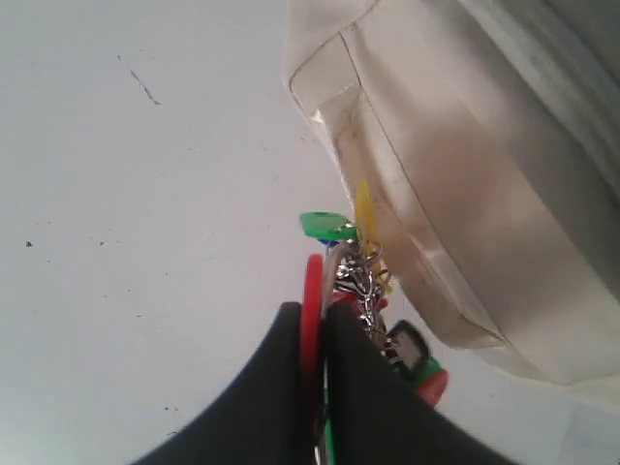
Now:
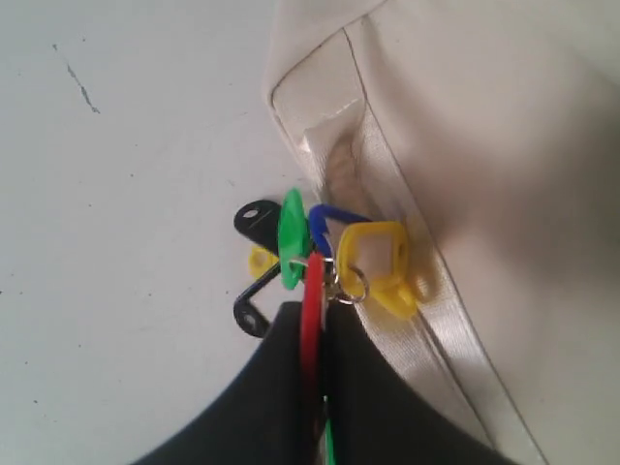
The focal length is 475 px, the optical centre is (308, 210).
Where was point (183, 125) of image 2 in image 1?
[224, 109]
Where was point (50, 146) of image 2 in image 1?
[126, 133]
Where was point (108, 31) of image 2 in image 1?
[159, 41]
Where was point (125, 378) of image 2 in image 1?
[201, 296]
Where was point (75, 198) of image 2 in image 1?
[149, 170]
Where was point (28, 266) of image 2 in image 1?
[120, 223]
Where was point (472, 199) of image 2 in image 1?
[434, 147]
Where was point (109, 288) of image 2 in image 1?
[183, 234]
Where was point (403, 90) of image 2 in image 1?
[384, 75]
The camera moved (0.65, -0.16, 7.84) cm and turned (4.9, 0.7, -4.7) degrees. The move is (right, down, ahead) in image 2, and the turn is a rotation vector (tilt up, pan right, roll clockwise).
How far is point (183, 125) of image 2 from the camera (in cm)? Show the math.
Same point in image 1: (224, 109)
Lens distortion: small
With the camera's turn undone = (224, 109) rotated by (-4.9, -0.7, 4.7) degrees = (226, 144)
Disparity in x = 226 − 183 = 43 px
Pixels from centre = 226 − 308 = -82 px
Depth = (focal length × move right − pixels from centre × move ahead) ÷ disparity = (475 × 0.65 − (-82) × 7.84) ÷ 43 = (308.75 − (-642.88)) ÷ 43 = 951.63 ÷ 43 = 22.1 cm
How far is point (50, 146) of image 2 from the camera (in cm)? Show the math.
Same point in image 1: (126, 133)
Lens distortion: small
With the camera's turn undone = (126, 133) rotated by (-4.9, -0.7, 4.7) degrees = (127, 159)
Disparity in x = 127 − 50 = 77 px
Pixels from centre = 127 − 308 = -181 px
Depth = (focal length × move right − pixels from centre × move ahead) ÷ disparity = (475 × 0.65 − (-181) × 7.84) ÷ 77 = (308.75 − (-1419.04)) ÷ 77 = 1727.79 ÷ 77 = 22.4 cm
